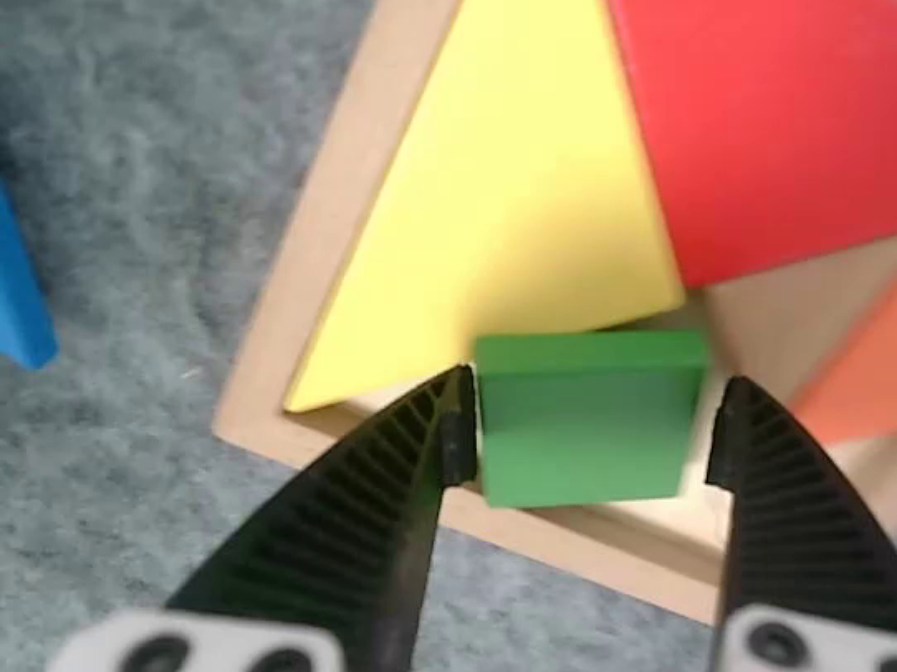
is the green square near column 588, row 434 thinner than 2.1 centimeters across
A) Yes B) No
B
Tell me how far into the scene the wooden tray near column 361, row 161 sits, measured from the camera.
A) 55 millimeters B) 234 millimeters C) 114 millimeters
C
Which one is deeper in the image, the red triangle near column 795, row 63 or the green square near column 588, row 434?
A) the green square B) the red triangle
A
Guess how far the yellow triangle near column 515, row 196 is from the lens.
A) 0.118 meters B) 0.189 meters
A
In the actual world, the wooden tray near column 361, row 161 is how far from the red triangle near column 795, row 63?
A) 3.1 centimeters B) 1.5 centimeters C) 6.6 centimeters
C
